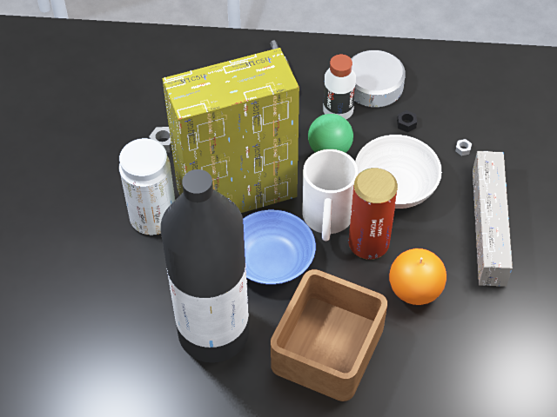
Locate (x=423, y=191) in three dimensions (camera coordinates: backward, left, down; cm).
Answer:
(-144.3, -19.3, -2.3)

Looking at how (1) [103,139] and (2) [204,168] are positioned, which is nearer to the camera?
(2) [204,168]

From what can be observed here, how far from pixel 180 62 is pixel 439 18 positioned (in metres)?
1.28

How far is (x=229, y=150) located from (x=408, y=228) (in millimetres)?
270

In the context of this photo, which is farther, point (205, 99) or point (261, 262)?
point (261, 262)

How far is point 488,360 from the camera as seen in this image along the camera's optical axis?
1311mm

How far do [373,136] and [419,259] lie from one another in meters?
0.26

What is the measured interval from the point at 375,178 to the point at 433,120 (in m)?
0.26

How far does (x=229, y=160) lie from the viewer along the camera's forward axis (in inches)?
52.58

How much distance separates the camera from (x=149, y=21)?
8.906ft

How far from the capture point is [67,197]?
4.765ft

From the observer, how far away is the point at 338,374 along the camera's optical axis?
4.050 ft

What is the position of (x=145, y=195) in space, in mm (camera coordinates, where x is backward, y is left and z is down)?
(-1339, 164, -16)

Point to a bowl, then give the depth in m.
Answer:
[277, 247], 1.401 m

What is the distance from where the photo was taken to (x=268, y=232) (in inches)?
55.48

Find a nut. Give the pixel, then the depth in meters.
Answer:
[406, 125], 1.504 meters

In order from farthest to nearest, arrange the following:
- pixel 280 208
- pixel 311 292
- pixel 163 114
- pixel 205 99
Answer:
pixel 163 114, pixel 280 208, pixel 311 292, pixel 205 99

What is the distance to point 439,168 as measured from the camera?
142.6cm

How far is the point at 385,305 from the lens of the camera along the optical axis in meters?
1.29
